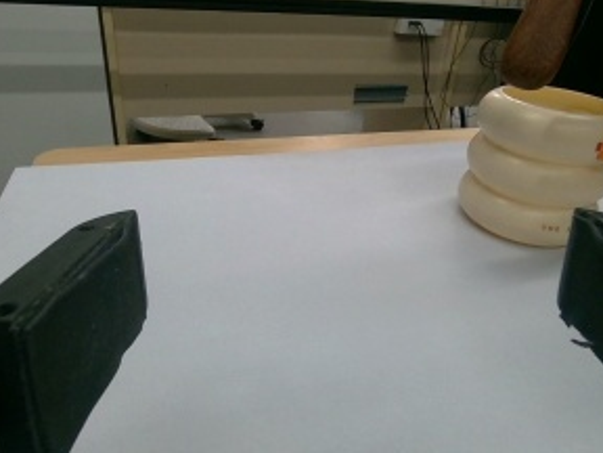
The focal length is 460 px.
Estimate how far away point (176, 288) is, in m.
0.265
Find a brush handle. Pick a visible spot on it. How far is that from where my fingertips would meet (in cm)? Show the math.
Where the fingertips would meet: at (340, 231), depth ≈ 11.4 cm
Brush handle: at (537, 47), depth ≈ 24.2 cm
Forward = object depth - fingertip depth = 24.2 - 11.4 = 12.8 cm
Right of the fingertips ≈ 11.6 cm
Down from the fingertips ≈ -9.0 cm
Straight-line distance = sqrt(forward^2 + right^2 + down^2) = sqrt(12.8^2 + 11.6^2 + (-9.0)^2) = 19.5 cm
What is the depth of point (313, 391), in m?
0.208
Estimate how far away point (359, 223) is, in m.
0.346
